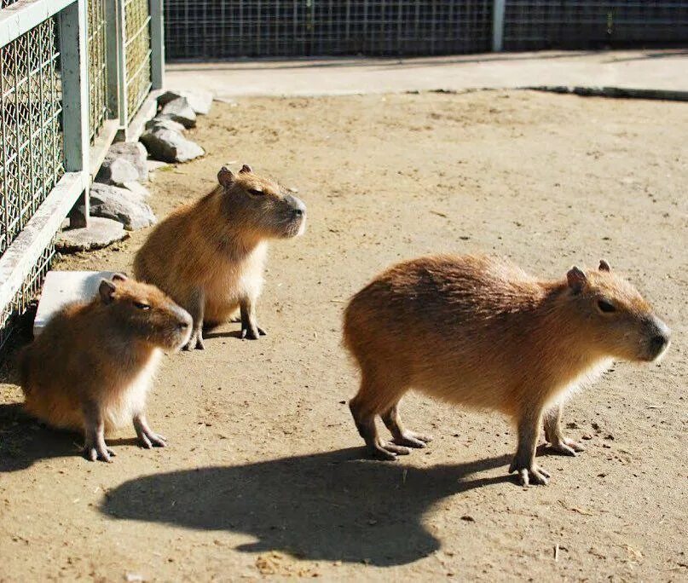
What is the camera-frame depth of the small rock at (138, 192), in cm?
730.1
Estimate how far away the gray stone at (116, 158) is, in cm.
755.5
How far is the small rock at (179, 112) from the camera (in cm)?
921.9
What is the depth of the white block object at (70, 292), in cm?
502.7
